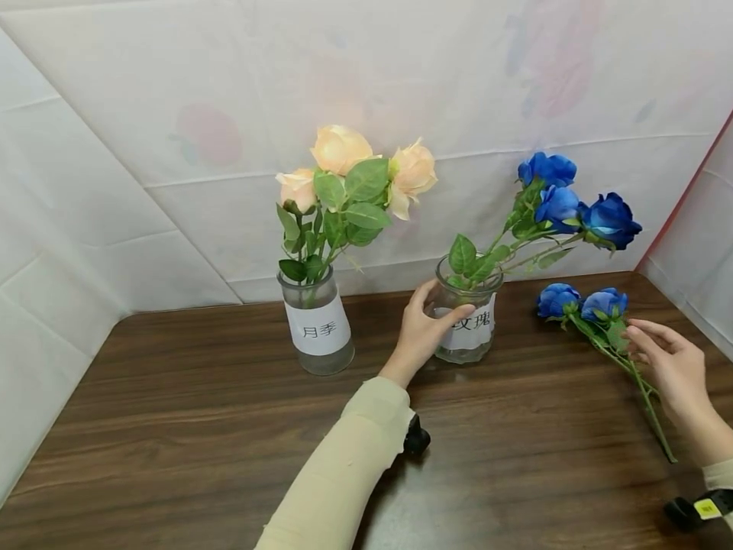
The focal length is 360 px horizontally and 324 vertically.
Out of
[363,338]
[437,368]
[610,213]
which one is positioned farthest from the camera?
[363,338]

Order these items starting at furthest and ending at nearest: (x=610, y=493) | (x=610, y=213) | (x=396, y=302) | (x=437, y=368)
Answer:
1. (x=396, y=302)
2. (x=437, y=368)
3. (x=610, y=493)
4. (x=610, y=213)

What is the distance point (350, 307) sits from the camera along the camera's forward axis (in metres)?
0.673

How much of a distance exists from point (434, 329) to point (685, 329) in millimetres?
492

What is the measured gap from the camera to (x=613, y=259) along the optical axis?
65.6cm

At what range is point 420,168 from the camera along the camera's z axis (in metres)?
0.398

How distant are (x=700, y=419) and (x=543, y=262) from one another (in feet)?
0.791

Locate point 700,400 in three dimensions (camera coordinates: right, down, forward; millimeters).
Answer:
(362, 151, 350)

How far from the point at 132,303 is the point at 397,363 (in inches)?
20.40

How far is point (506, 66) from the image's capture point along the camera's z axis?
402mm

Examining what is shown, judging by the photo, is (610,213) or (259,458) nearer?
(610,213)

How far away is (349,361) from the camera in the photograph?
578mm

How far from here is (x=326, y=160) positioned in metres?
0.412

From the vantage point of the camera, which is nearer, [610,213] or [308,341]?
[610,213]

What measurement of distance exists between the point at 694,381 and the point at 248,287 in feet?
2.161

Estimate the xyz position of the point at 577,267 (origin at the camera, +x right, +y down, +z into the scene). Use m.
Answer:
(0.421, -0.016, 0.674)

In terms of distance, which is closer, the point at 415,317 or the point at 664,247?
the point at 415,317

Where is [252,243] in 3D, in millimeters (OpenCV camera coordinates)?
(-178, -55, 594)

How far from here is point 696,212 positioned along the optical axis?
55.8 cm

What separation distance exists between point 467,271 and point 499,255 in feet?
0.162

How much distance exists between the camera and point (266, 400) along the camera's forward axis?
53.9 centimetres

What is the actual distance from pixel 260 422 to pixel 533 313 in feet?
1.579

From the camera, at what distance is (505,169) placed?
0.507 metres
